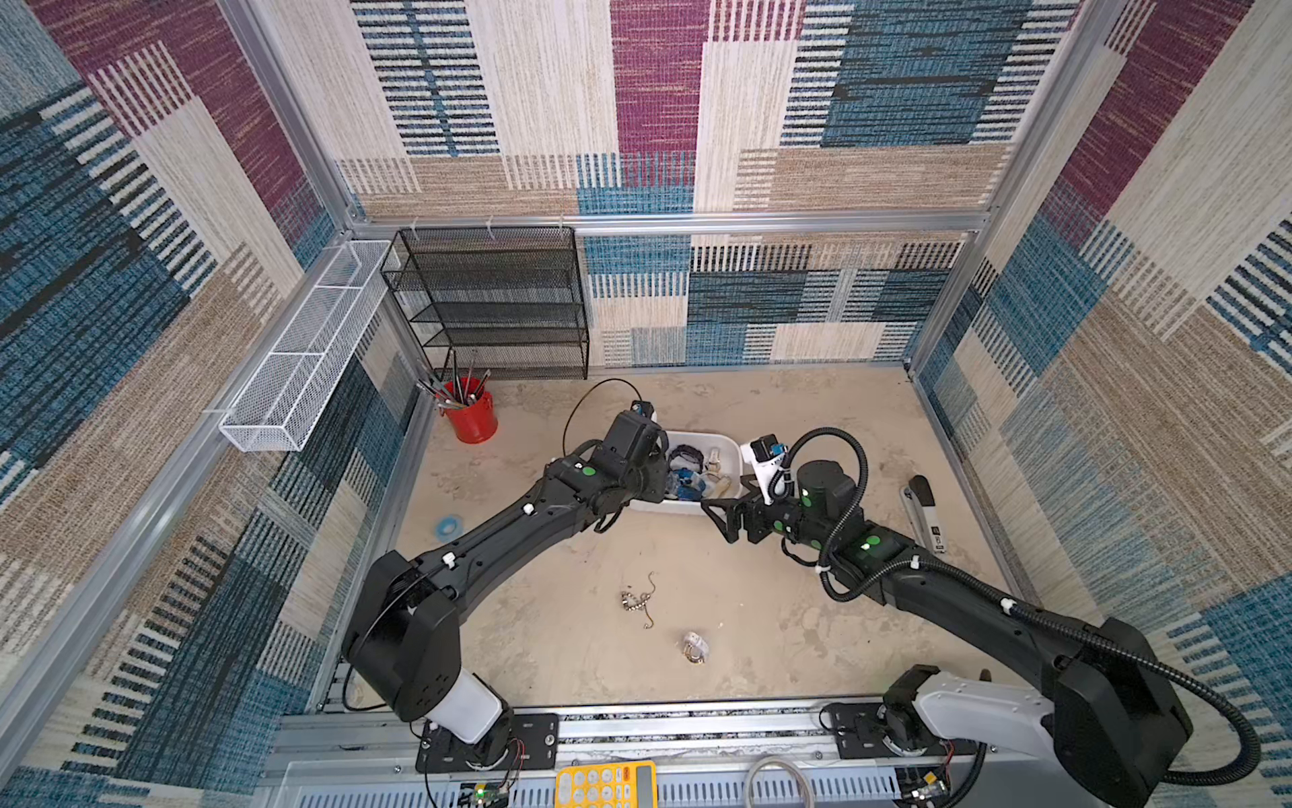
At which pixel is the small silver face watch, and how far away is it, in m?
(696, 651), 0.788 m
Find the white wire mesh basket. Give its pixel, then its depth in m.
(280, 400), 0.722 m
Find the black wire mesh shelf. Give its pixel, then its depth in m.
(494, 299), 1.109 m
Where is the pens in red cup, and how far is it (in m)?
(459, 397), 1.066 m
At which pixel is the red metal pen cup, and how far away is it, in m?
(475, 421), 1.066 m
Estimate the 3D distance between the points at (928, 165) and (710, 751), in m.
1.025
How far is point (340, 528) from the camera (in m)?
0.927
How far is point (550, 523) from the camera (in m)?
0.546
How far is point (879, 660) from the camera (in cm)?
82.2
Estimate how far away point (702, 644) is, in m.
0.784
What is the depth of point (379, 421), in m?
1.068
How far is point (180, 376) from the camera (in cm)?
61.7
